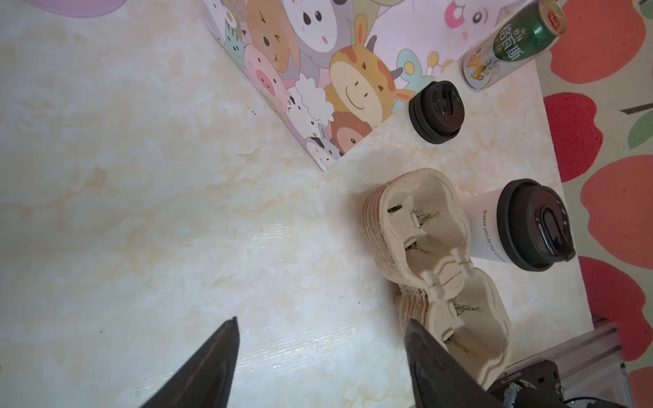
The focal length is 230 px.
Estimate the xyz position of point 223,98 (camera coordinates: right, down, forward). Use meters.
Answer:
(-0.111, -0.108, 0.261)

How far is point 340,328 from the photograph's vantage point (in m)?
0.27

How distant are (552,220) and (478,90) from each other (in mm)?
281

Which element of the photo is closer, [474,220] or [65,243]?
[65,243]

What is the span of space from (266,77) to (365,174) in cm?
16.2

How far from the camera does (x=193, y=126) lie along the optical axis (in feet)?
0.81

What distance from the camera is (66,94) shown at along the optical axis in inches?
8.43

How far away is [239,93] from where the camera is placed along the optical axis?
0.878 feet

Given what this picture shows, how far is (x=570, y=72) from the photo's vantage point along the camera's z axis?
49.0 centimetres

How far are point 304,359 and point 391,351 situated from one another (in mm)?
112

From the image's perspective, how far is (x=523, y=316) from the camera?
368mm

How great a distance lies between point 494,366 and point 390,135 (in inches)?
10.95

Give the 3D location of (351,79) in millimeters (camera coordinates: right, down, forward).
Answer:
(22, -81, 165)

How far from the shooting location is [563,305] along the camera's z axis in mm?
404

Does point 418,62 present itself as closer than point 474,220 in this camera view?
Yes

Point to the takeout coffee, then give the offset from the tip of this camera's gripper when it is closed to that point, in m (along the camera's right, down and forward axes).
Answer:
[522,226], offset (0.193, -0.026, 0.124)

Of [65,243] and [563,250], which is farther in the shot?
[563,250]

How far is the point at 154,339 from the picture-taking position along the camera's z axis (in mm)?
209
